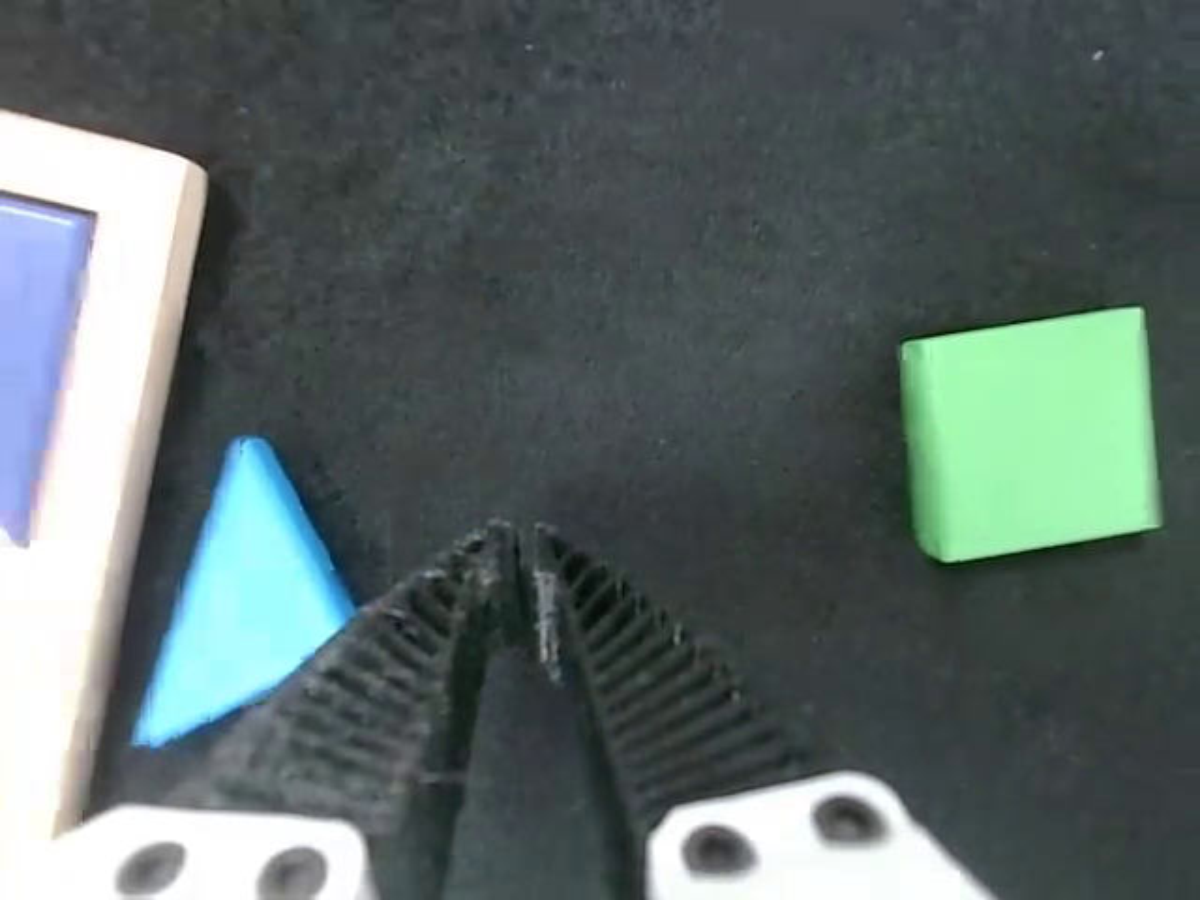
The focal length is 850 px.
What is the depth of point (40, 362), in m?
0.120
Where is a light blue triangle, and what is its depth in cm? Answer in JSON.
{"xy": [240, 595], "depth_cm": 12.5}
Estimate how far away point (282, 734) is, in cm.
8.8
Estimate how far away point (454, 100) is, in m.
0.130
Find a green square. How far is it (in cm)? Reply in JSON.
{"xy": [1030, 435], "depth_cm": 13.1}
